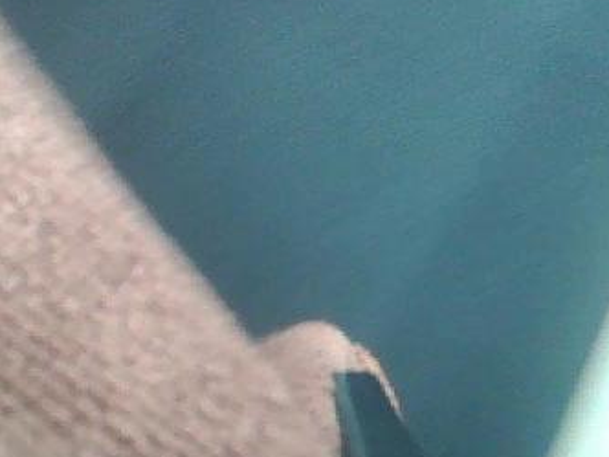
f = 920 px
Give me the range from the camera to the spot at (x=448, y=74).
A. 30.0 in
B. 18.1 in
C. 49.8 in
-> B
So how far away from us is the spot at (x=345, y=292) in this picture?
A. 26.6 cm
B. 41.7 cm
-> B
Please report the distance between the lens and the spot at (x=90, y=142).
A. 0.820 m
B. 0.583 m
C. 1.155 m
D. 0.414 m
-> D
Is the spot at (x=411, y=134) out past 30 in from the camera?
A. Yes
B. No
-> B
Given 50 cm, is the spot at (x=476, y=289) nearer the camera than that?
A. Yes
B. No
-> A
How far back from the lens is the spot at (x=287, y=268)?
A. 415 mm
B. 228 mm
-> A
